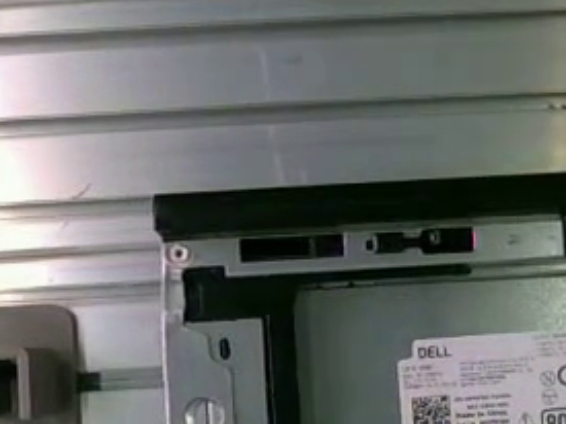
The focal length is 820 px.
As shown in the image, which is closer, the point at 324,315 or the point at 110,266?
the point at 324,315

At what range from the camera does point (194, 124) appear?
1.281 feet

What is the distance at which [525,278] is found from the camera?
220 mm

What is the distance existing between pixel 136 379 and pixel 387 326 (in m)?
0.185

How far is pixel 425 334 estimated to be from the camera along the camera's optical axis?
0.218 m

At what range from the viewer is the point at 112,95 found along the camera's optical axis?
392 millimetres

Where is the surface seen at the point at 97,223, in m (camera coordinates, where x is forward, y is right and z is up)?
(0.381, -0.086, -0.006)

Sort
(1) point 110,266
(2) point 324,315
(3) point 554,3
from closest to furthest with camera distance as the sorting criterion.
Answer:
1. (2) point 324,315
2. (1) point 110,266
3. (3) point 554,3

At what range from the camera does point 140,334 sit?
0.372 m

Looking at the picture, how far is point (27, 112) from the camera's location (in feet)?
1.277

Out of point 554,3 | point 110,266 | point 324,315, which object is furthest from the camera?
point 554,3

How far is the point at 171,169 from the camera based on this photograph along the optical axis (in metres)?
0.386

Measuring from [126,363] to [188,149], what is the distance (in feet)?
0.341

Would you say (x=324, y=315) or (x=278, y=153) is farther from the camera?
(x=278, y=153)

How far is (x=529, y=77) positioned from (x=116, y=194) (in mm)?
204

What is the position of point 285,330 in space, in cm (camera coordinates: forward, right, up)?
(20.6, 0.0, -3.0)

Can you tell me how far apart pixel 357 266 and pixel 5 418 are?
0.222 metres

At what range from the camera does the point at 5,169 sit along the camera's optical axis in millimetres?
384

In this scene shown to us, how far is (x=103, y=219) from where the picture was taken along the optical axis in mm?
381

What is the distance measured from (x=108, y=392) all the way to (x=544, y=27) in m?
0.269

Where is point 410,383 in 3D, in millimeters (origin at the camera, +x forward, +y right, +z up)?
(215, 34, -46)

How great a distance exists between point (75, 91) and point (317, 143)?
117mm

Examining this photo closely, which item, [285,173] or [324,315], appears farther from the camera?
[285,173]
